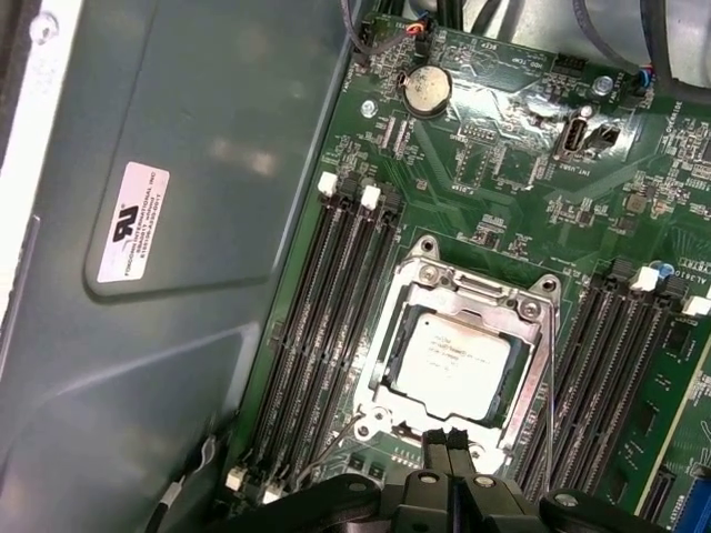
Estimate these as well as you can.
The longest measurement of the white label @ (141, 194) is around 2.9 cm.
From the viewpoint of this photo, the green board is 19.3 cm away.
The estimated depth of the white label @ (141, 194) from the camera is 10.7 cm.
